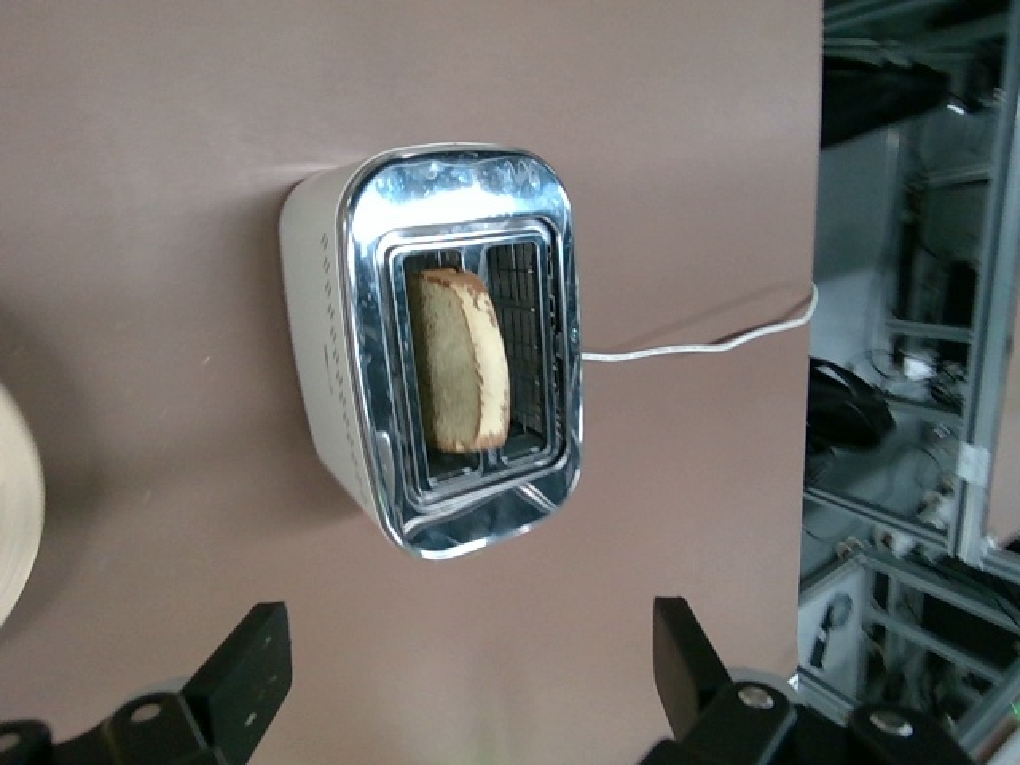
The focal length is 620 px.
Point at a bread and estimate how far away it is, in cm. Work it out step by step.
Position in the image: (458, 341)
Edge pixels: (449, 269), (472, 451)
Span in pixels = sqrt((472 - 449)^2 + (451 - 269)^2) = 183 px
True span: about 10.3 cm
Depth = focal length * true span / span in pixels = 620 * 10.3 / 183 = 34.9 cm
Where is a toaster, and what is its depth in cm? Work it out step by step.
Position in the image: (480, 207)
Edge pixels: (418, 147), (455, 555)
Span in pixels = sqrt((455 - 418)^2 + (555 - 147)^2) = 410 px
True span: about 24.4 cm
Depth = focal length * true span / span in pixels = 620 * 24.4 / 410 = 36.9 cm
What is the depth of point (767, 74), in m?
0.694
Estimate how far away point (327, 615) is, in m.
0.553
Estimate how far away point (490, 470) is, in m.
0.396
